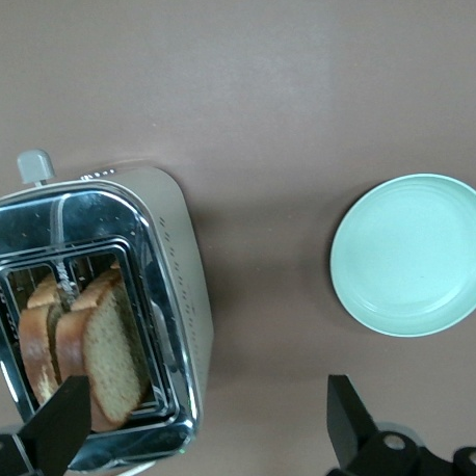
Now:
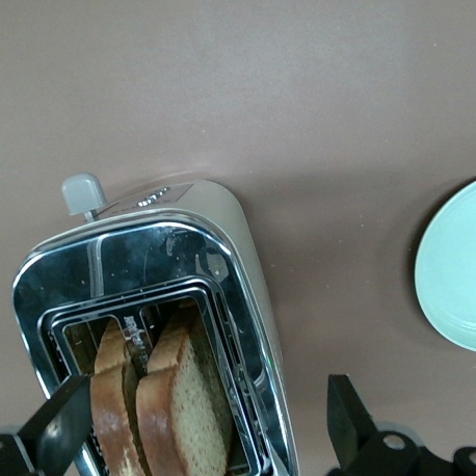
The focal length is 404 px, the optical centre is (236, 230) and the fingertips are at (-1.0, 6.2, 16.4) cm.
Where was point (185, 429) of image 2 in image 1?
[97, 357]
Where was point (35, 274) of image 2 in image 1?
out of view
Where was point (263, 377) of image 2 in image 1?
[170, 326]
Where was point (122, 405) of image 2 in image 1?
[44, 332]
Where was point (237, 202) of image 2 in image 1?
[178, 187]
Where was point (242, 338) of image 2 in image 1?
[152, 289]
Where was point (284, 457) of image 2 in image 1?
[188, 401]
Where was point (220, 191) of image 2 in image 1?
[163, 177]
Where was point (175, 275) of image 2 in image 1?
[99, 234]
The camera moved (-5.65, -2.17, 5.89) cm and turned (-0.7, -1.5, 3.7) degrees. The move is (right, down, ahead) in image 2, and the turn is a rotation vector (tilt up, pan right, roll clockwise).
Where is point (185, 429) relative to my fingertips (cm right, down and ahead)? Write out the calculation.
Match in image 1: (97, 357)
Lens distortion: small
Without the rotation = (97, 357) rotated by (0.7, 1.5, -3.7) degrees = (117, 359)
Disparity in y = 359 - 429 = -70 px
Pixels from centre = 359 - 230 = 129 px
Depth = (focal length * move down - pixels from centre * move ahead) / disparity = (404 * (-2.17) - 129 * 5.89) / (-70) = (-876.68 - 759.81) / (-70) = -1636.49 / (-70) = 23.4 cm
Right of the camera = (x - centre x) * depth / focal length = (185 - 236) * 23.4 / 404 = -3.0 cm
Down from the camera = (y - centre y) * depth / focal length = (429 - 230) * 23.4 / 404 = 11.5 cm
Offset = (right, down, depth) - fingertips = (-3.0, 11.5, 23.4) - (-1.0, 6.2, 16.4) = (-2.0, 5.3, 7.0) cm
Between the fingers? no
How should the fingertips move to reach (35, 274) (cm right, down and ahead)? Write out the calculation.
Match in image 1: out of view, so can't triangulate
Depth by eye: about 24.3 cm
Right of the camera = (x - centre x) * depth / focal length = (35 - 236) * 24.3 / 404 = -12.1 cm
Down from the camera = (y - centre y) * depth / focal length = (274 - 230) * 24.3 / 404 = 2.6 cm
Offset = (right, down, depth) - fingertips = (-12.1, 2.6, 24.3) - (-1.0, 6.2, 16.4) = (-11.1, -3.6, 7.9) cm
Between the fingers? no
